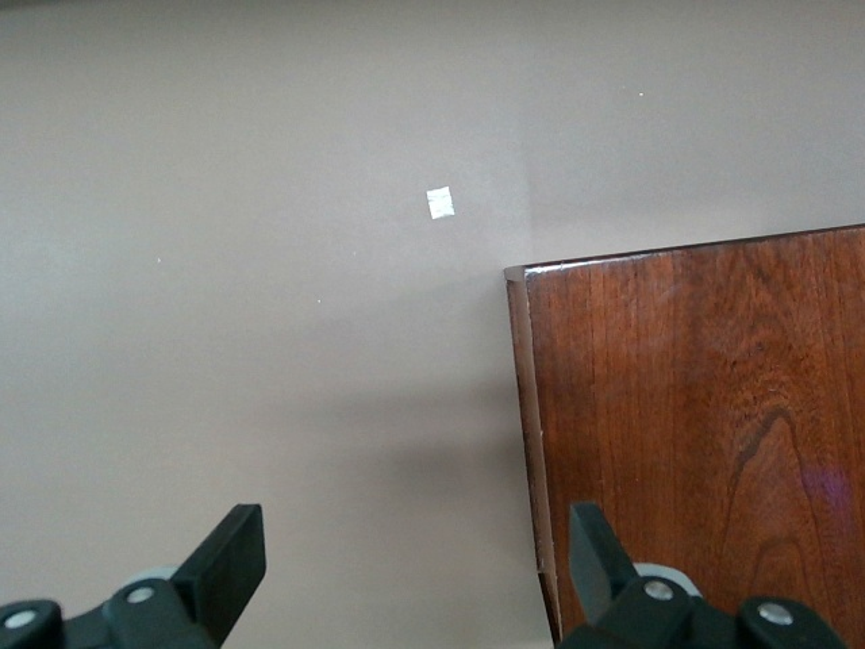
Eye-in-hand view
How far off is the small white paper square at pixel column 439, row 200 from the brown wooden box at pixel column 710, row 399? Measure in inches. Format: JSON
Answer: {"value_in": 12.6}
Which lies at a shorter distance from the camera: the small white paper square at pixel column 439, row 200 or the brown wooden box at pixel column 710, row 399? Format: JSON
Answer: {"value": "brown wooden box"}
